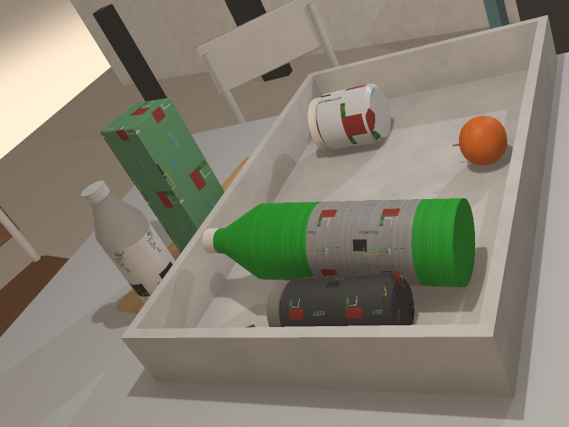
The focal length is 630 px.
**Question:** How far is the box at (165, 166) from me, looking through this camera?
(a) 81.0 cm
(b) 40.2 cm
(c) 20.0 cm
(d) 163.0 cm
**Answer:** (a)

**Question:** Which lies at the greater depth: the bottle at (353, 240) or the jar at (350, 118)?
(a) the bottle
(b) the jar
**Answer:** (b)

**Question:** I want to know how far the spot at pixel (148, 151) is from the camera.
(a) 339.8 cm
(b) 704.8 cm
(c) 79.0 cm
(d) 163.8 cm
**Answer:** (c)

